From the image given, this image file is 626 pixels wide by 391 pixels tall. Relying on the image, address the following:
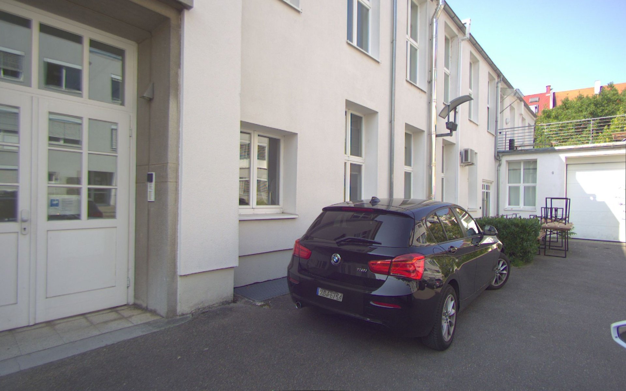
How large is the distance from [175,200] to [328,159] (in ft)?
11.8

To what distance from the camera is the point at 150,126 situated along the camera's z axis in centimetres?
377

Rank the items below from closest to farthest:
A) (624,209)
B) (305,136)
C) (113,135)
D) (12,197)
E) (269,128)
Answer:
(12,197) < (113,135) < (269,128) < (305,136) < (624,209)

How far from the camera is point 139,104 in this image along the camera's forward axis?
4.01 meters

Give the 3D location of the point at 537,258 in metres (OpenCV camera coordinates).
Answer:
(5.51, 1.43, 7.95)

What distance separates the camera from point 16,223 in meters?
3.26

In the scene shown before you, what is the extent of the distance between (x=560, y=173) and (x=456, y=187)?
6292 millimetres

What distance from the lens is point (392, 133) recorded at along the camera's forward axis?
860cm

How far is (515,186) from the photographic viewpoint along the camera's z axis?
1648 centimetres

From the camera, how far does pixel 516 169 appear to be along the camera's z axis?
1651 centimetres

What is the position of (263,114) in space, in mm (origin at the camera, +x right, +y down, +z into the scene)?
(-863, -1326, 5302)

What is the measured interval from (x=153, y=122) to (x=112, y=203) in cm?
111

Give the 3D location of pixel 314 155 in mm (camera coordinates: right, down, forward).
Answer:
(-12, -797, 6277)

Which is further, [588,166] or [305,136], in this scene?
[588,166]

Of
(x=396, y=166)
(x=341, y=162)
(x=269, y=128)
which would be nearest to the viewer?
(x=269, y=128)

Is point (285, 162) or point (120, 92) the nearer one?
point (120, 92)

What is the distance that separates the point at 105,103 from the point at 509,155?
56.9 ft

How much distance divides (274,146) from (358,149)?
274cm

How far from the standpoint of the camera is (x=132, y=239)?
13.3 ft

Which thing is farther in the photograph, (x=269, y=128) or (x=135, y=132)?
(x=269, y=128)

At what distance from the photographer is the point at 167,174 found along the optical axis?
3.68 m

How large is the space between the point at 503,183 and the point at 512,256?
34.8 feet

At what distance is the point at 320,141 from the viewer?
6374 mm
